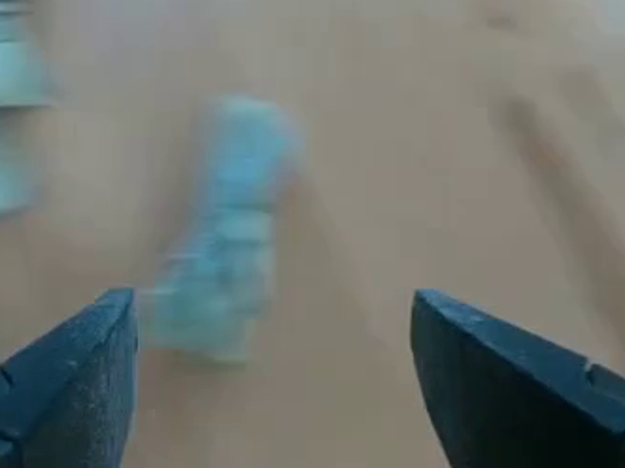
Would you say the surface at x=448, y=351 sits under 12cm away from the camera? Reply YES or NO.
YES
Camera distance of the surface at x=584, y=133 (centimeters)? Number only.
14.2
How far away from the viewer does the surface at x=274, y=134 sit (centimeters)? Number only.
13.4
